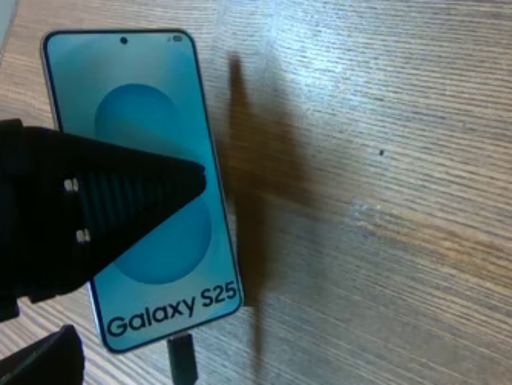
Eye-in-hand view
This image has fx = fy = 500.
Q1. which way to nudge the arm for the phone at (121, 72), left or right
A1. left

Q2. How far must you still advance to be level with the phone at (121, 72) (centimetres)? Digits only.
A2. 14.6

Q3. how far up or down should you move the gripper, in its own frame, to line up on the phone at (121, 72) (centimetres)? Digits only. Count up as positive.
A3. +2.2

